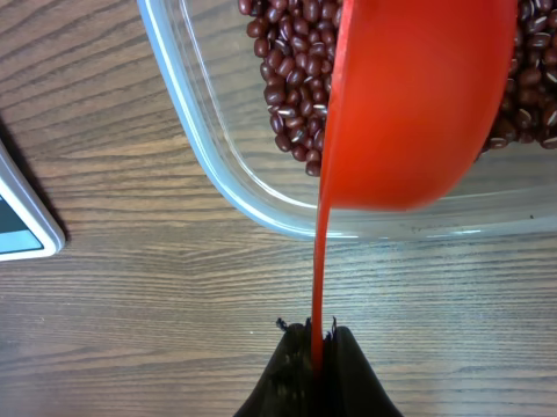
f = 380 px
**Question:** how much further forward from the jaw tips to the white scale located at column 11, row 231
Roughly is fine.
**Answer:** ~0.14 m

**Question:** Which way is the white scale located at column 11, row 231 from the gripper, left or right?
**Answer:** left

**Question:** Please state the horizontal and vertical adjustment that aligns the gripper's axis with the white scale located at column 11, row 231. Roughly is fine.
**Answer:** 0.21 m left, then 0.05 m down

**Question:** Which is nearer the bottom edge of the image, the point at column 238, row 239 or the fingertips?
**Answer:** the fingertips

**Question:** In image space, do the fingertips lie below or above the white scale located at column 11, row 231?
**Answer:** below

